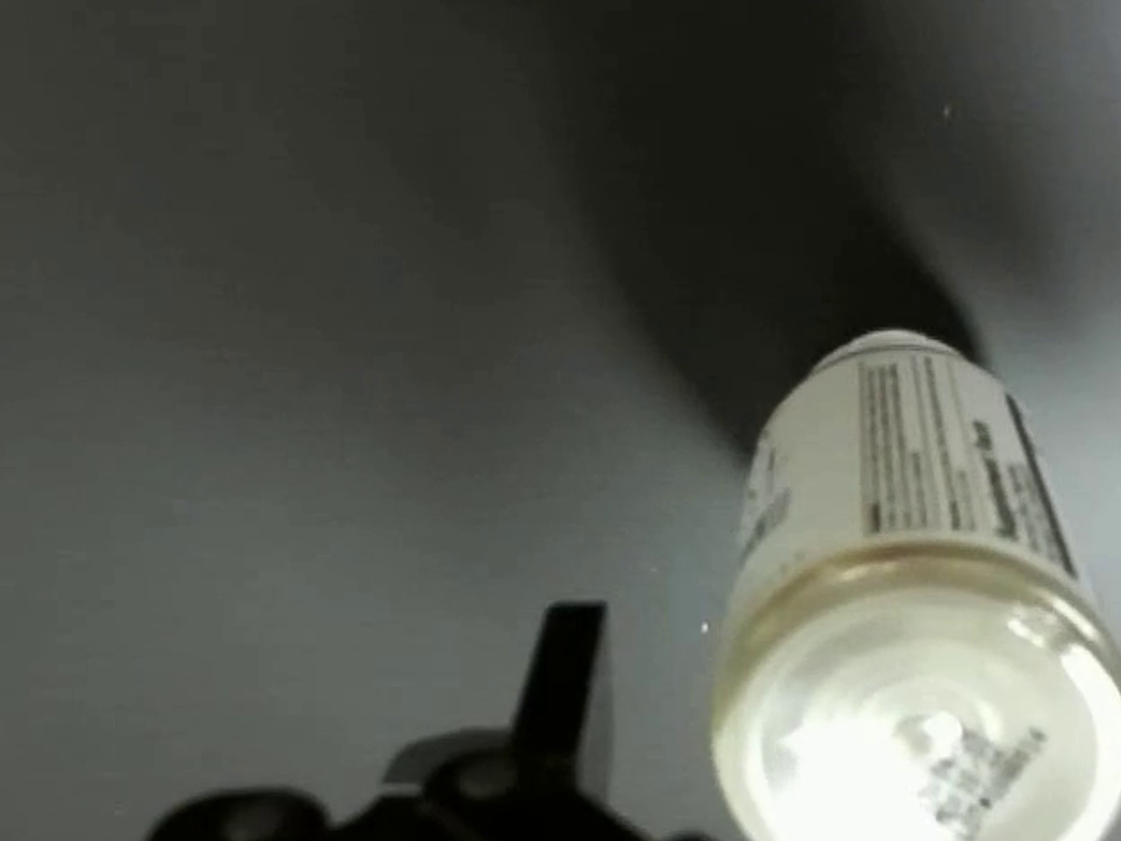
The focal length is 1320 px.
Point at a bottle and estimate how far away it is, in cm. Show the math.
Position in the image: (922, 712)
Edges: (715, 712), (1074, 564)
Span in pixels = √((1074 - 715)² + (712 - 564)²) = 388 px
True span ≈ 4.5 cm
Depth = focal length · true span / span in pixels = 1320 · 4.5 / 388 = 15.3 cm
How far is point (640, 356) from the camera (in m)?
0.248
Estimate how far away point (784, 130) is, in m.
0.230
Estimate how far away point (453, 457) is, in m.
0.259
